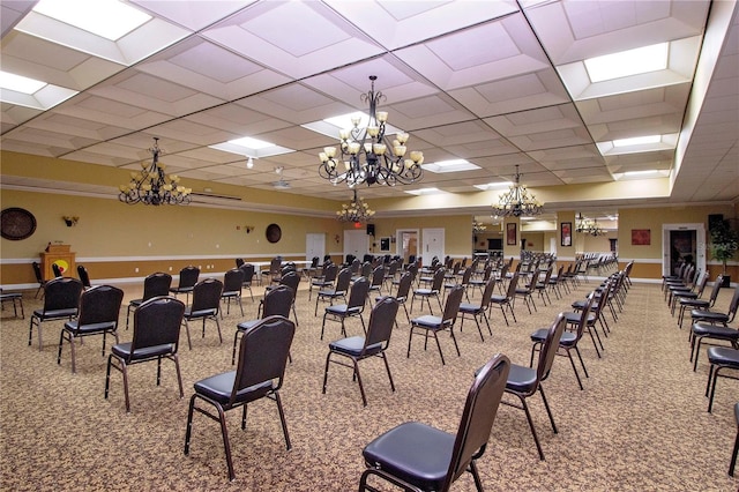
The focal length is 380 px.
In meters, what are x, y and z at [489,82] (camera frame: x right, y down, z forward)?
(1.46, -2.00, 4.69)

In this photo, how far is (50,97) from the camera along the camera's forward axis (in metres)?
5.62

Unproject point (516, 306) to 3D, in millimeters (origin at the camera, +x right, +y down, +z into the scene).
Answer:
(3210, 1322, 8375)

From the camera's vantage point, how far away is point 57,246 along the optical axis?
1006cm

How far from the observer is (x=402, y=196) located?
16156 millimetres

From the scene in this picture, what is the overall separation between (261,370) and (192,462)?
74 cm

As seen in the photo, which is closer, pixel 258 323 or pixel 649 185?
pixel 258 323

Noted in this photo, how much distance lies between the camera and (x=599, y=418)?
3.08 metres

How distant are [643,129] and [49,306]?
9.01 meters

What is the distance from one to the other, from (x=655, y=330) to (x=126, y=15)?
323 inches

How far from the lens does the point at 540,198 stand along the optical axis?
13102mm

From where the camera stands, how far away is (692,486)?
2.23 m

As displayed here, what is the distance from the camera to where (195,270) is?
23.6 ft

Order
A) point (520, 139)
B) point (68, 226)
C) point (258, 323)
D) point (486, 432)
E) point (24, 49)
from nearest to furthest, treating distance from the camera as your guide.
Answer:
point (486, 432) → point (258, 323) → point (24, 49) → point (520, 139) → point (68, 226)

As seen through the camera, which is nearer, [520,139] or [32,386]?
[32,386]

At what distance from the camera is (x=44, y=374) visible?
3889 millimetres

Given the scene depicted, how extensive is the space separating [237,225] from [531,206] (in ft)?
35.4

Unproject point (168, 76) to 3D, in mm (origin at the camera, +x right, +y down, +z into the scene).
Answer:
(-2406, -2020, 4586)

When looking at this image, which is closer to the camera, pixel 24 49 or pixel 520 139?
pixel 24 49

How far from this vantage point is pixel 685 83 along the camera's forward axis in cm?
457

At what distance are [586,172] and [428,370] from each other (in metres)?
8.82

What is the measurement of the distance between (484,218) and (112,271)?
20301 mm

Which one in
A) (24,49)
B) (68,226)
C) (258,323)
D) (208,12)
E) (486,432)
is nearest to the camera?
(486,432)
